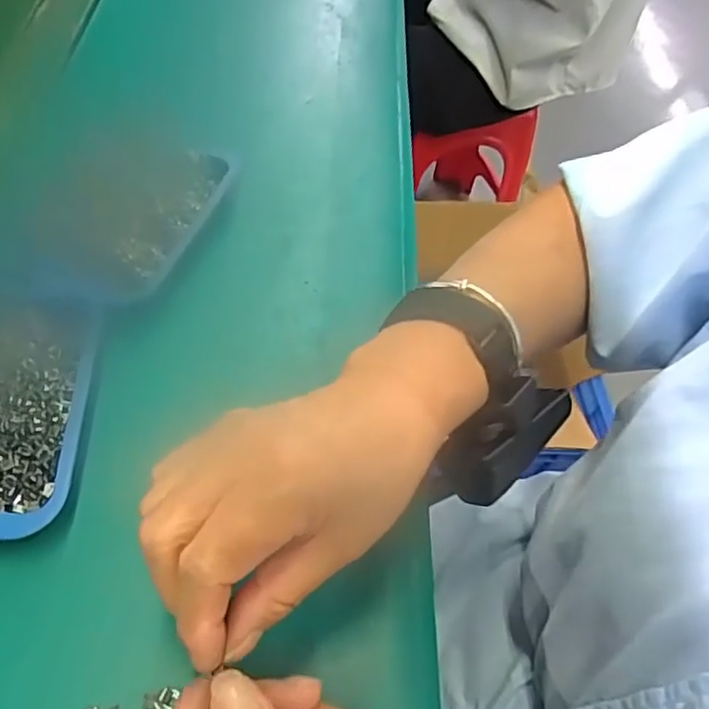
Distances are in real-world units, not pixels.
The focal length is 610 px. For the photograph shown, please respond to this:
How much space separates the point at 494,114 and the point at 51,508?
1.216 meters

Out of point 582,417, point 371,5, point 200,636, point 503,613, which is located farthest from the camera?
point 582,417

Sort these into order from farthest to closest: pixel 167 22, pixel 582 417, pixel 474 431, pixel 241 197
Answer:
pixel 582 417 → pixel 167 22 → pixel 241 197 → pixel 474 431

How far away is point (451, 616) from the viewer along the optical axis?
42.0 centimetres

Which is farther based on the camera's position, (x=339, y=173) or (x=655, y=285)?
(x=339, y=173)

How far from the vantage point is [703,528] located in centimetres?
23.9

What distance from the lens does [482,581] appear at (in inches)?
16.99

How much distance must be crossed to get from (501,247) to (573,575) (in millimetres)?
158

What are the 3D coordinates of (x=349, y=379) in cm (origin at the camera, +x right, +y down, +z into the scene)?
(-0.4, 1.1, 26.1)

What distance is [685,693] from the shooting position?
224mm

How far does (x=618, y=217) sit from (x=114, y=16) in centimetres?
82.6

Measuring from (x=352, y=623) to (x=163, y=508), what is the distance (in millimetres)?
133

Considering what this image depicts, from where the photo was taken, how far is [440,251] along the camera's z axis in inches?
45.53

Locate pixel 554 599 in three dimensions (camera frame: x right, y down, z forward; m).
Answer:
(0.091, 0.116, 0.308)

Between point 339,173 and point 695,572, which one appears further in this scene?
point 339,173

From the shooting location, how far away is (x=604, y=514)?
0.279 metres

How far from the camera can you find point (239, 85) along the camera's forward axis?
0.956 metres

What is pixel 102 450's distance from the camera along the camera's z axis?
37.8 cm

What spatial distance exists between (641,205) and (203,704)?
0.276 m

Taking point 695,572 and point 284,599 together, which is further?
point 695,572

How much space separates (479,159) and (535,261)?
1.250 m

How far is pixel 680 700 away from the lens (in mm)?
225

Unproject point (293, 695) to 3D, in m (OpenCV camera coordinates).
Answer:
(-0.024, 0.125, 0.221)
